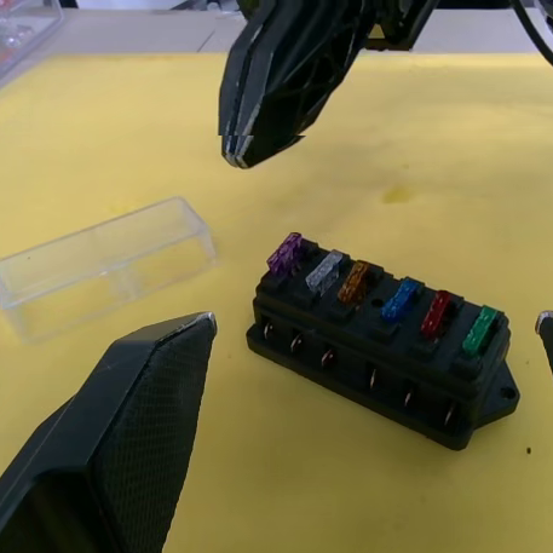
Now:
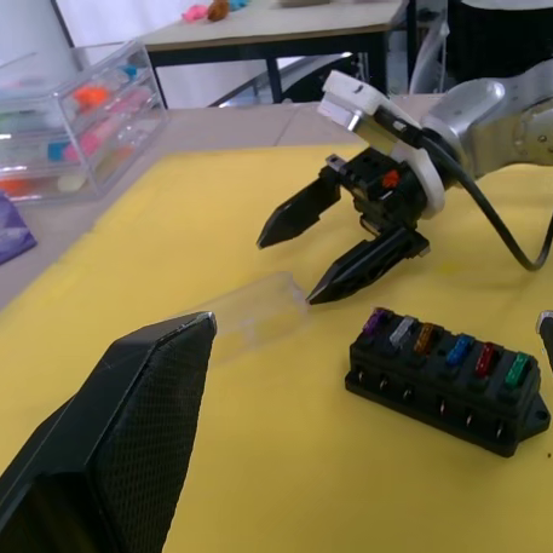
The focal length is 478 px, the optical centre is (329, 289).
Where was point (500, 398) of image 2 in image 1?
[454, 370]
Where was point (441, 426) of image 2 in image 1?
[368, 404]
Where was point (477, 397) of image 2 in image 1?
[421, 367]
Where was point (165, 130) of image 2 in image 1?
[60, 31]
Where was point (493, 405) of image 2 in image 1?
[443, 379]
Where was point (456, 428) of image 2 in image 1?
[389, 408]
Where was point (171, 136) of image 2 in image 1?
[67, 38]
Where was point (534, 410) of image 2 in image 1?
[498, 386]
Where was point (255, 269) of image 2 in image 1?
[145, 192]
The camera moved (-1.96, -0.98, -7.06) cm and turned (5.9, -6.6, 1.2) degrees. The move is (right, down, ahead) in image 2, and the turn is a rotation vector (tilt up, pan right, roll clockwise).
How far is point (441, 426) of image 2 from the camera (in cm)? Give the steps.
Same point in image 1: (368, 404)
Lens distortion: small
Corrected for the turn = (368, 404) rotated by (-5.9, 6.6, -1.2) degrees = (429, 459)
Shift in y = 459 - 426 = 33 px
Pixels from centre = 459 - 289 = 170 px
Depth = (focal length * move down - pixels from centre * move ahead) / shift = (478 * (-0.98) - 170 * (-7.06)) / 33 = (-468.44 - (-1200.2)) / 33 = 731.76 / 33 = 22.2 cm
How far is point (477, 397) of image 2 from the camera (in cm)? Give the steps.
Same point in image 1: (421, 367)
Lens distortion: small
Corrected for the turn = (421, 367) rotated by (-5.9, 6.6, -1.2) degrees = (485, 419)
Shift in y = 419 - 397 = 22 px
Pixels from centre = 419 - 289 = 130 px
Depth = (focal length * move down - pixels from centre * move ahead) / shift = (478 * (-0.98) - 130 * (-7.06)) / 22 = (-468.44 - (-917.8)) / 22 = 449.36 / 22 = 20.4 cm
